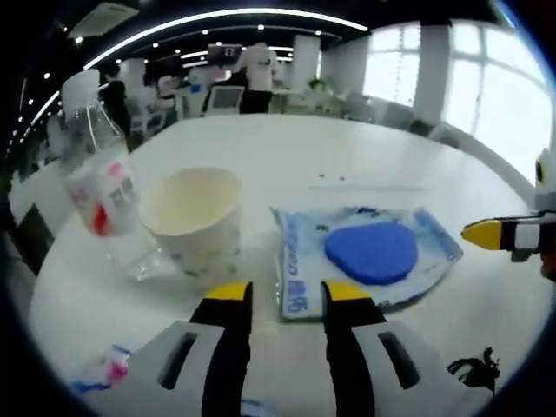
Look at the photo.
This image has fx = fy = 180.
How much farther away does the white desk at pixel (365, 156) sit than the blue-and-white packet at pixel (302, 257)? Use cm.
It's 24.0 centimetres deeper.
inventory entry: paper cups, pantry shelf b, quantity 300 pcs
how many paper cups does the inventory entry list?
300 pcs
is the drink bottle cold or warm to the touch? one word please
unknown
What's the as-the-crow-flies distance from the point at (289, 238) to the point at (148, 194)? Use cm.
Estimated: 11.8 centimetres.
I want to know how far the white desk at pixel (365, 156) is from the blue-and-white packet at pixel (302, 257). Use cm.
About 33.6 centimetres, straight-line.
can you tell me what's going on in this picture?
a gripper with yellow-tipped fingers is over a white table holding a plastic bottle, a paper cup and a light blue packet with a blue object on it, with an office in the background.
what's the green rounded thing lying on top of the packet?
the rounded thing on the packet is actually blue, not green.
